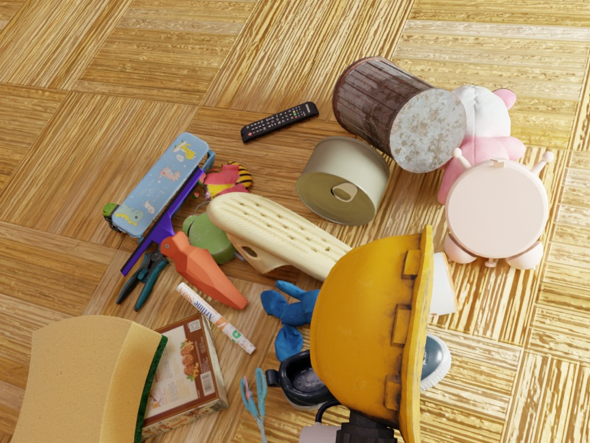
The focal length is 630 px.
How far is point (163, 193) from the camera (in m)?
1.020
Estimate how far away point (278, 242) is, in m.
0.905
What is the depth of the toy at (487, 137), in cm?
95.1
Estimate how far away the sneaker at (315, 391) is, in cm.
81.0
